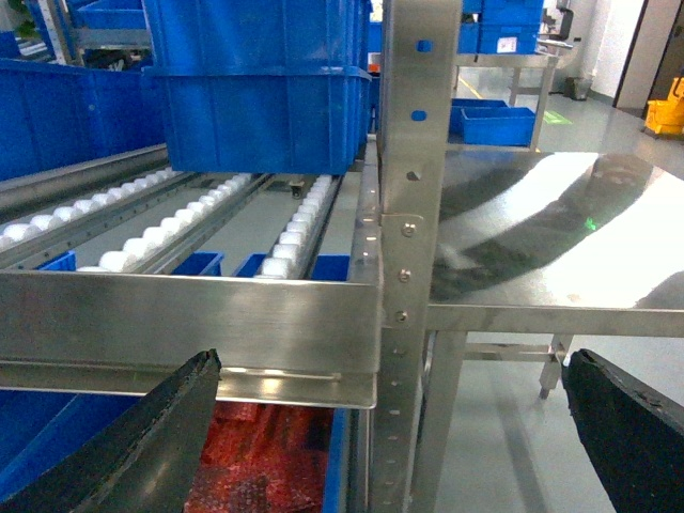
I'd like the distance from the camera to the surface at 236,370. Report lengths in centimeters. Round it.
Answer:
Approximately 30 cm
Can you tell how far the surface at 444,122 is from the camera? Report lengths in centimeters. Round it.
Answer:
Approximately 34 cm
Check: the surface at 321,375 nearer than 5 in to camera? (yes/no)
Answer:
No
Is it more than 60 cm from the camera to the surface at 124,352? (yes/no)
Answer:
No
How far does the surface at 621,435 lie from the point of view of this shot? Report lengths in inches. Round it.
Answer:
Approximately 3 in
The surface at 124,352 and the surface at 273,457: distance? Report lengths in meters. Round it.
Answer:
Approximately 0.49 m
